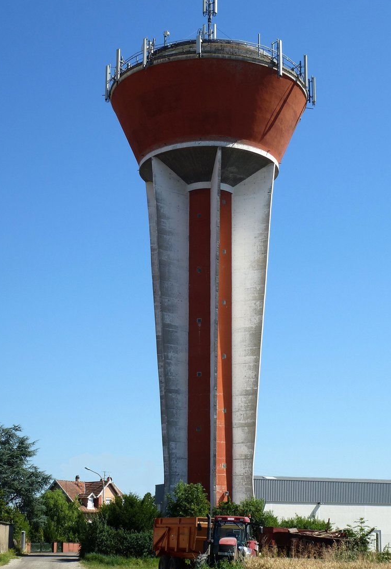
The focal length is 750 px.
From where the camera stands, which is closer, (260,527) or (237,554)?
(237,554)

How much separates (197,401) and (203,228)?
30.0 ft

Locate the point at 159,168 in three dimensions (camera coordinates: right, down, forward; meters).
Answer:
(-1.92, -6.15, 39.82)

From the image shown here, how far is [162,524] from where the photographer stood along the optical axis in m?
26.9

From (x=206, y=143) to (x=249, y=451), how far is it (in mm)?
15458

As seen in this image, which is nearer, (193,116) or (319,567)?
(319,567)

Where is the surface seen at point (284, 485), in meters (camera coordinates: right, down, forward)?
(5.33, 12.04, 45.28)

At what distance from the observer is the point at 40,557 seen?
140 ft

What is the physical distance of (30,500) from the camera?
167ft

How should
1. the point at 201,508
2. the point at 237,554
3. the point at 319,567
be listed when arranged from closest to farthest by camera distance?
the point at 319,567 → the point at 237,554 → the point at 201,508

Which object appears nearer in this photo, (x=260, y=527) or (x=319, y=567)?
(x=319, y=567)

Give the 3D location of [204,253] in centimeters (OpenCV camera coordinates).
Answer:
(47, -165, 3977)

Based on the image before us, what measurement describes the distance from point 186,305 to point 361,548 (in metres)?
17.7

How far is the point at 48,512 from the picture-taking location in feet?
194

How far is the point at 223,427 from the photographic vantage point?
3694 cm

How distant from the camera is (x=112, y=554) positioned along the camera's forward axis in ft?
114

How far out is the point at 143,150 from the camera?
40105mm

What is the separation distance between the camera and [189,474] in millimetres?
36957

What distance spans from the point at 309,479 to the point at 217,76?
24.6 metres

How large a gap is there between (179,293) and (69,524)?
2832 cm

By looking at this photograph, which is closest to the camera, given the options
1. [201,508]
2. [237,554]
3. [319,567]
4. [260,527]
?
[319,567]

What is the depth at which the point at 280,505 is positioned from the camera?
44635 mm

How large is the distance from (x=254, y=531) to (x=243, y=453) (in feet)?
29.3
